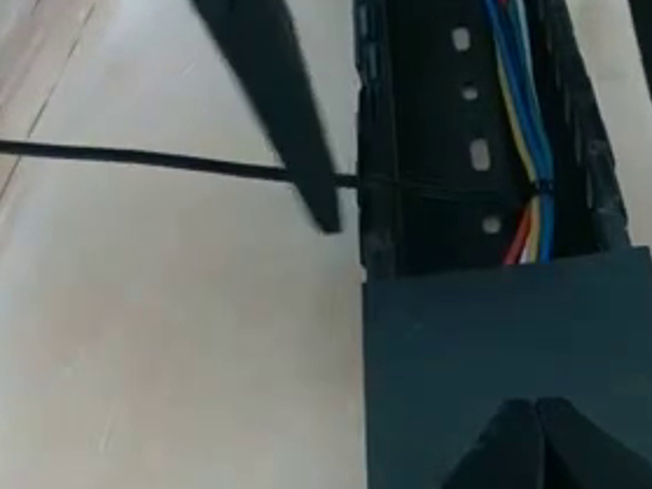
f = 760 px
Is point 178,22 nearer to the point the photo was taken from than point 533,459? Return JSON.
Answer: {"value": false}
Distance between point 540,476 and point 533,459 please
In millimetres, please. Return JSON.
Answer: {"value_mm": 3}
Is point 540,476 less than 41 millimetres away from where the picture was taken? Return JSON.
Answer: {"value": false}
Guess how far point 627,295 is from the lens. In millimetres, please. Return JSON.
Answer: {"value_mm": 135}
